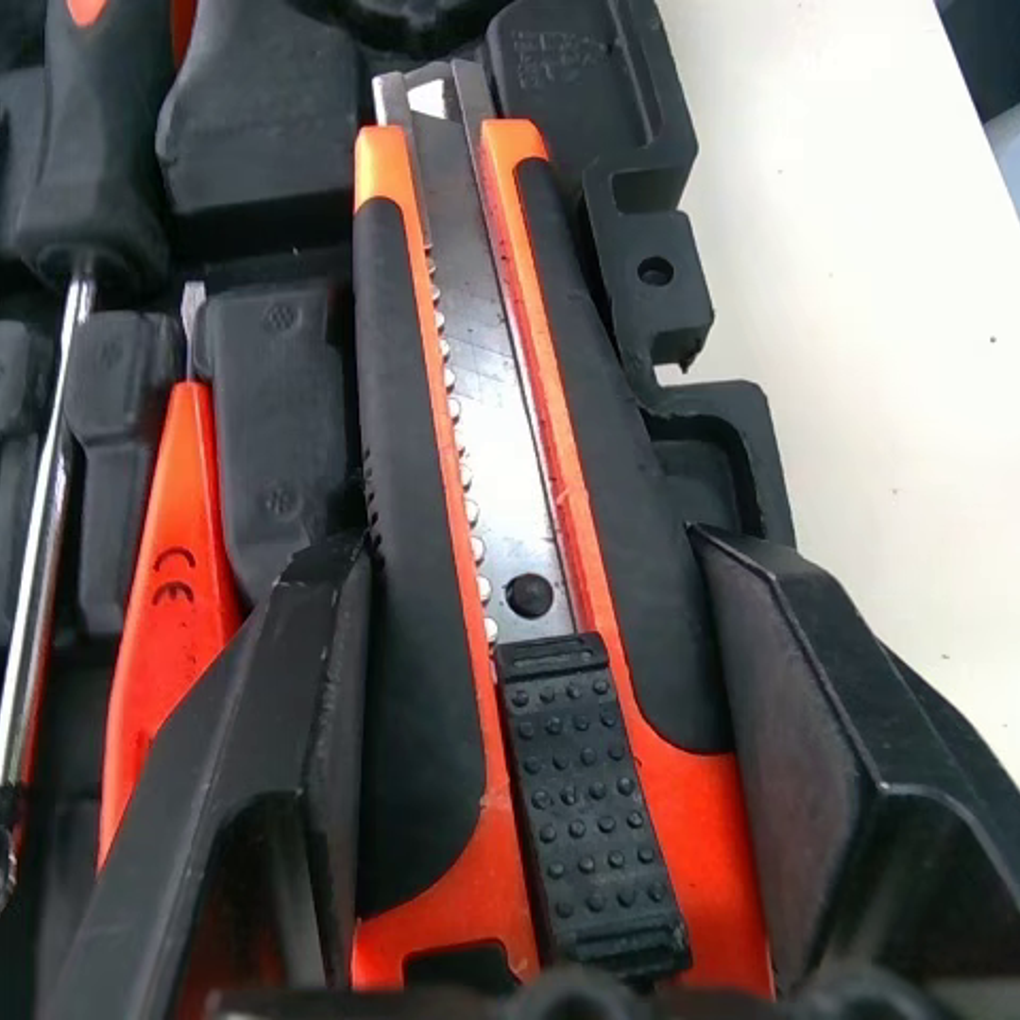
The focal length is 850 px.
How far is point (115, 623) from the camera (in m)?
0.115
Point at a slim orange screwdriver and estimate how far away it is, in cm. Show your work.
Pixel: (181, 621)
Opposite edges: (137, 572), (235, 590)
Apparent size = √((235 - 137)² + (590 - 572)²) = 100 px
Real size ≈ 1.3 cm
Distance = focal length · real size / apparent size = 850 · 1.3 / 100 = 11.1 cm
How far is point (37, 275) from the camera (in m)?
0.140
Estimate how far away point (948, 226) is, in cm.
14.9
